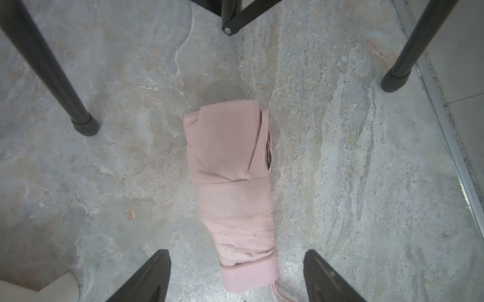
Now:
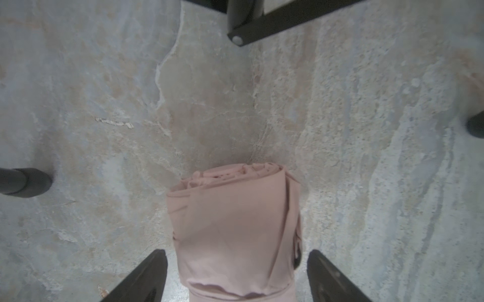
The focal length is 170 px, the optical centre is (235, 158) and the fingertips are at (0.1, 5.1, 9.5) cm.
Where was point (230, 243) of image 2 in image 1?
[224, 141]
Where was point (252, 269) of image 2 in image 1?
[238, 160]
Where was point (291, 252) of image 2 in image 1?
[265, 155]
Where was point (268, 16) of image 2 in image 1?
[244, 13]
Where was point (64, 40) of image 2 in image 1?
[116, 36]
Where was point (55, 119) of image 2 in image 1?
[105, 86]
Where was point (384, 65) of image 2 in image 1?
[323, 48]
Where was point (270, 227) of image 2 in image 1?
[249, 132]
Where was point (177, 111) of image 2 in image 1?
[189, 79]
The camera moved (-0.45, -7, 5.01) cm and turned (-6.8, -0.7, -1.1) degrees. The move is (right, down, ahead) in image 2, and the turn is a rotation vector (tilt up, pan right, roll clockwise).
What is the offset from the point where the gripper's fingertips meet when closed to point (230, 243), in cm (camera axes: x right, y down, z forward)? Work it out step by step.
Match in image 1: (224, 141)
Lens distortion: small
With the camera's turn undone = (224, 141) rotated by (6.8, 0.7, 1.1) degrees = (226, 120)
Disparity in y = 120 - 243 = -123 px
Pixels from centre = 120 - 158 = -38 px
Depth = (focal length · move down - pixels from centre · move ahead) / disparity = (170 · (-7) - (-38) · 5.01) / (-123) = (-1190 - (-190.38)) / (-123) = -999.62 / (-123) = 8.1 cm
Right of the camera ≈ -0.2 cm
Down from the camera ≈ 3.8 cm
From the fingertips = (right, down, depth) - fingertips = (-0.2, 3.8, 8.1) - (0.1, 5.1, 9.5) = (-0.3, -1.3, -1.4) cm
Between the fingers? maybe
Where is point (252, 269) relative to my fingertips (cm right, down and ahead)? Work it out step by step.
Match in image 1: (238, 160)
Lens distortion: small
With the camera's turn undone = (238, 160) rotated by (6.8, 0.7, 1.1) degrees = (240, 140)
Disparity in y = 140 - 269 = -129 px
Pixels from centre = 140 - 158 = -18 px
Depth = (focal length · move down - pixels from centre · move ahead) / disparity = (170 · (-7) - (-18) · 5.01) / (-129) = (-1190 - (-90.18)) / (-129) = -1099.82 / (-129) = 8.5 cm
Right of the camera ≈ 0.9 cm
Down from the camera ≈ 5.2 cm
From the fingertips = (right, down, depth) - fingertips = (0.9, 5.2, 8.5) - (0.1, 5.1, 9.5) = (0.8, 0.1, -1.0) cm
Between the fingers? yes
